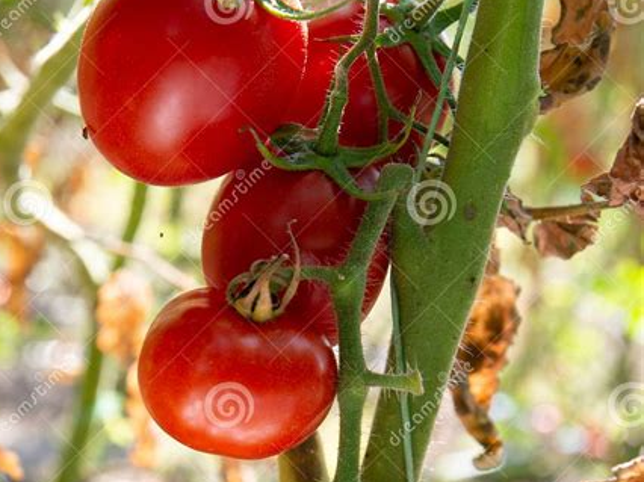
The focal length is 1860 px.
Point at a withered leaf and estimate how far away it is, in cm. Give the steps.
Pixel: (484, 363)
Edges: (478, 469), (495, 259)
Apparent size = √((495 − 478)² + (469 − 259)²) = 211 px
Actual size ≈ 6.7 cm
Distance = focal length × actual size ÷ apparent size = 1860 × 6.7 ÷ 211 = 59.1 cm
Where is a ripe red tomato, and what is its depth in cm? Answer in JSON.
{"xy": [183, 71], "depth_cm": 50.5}
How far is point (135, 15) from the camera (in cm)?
50.4
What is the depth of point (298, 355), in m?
0.498
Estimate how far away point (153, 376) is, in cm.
51.1
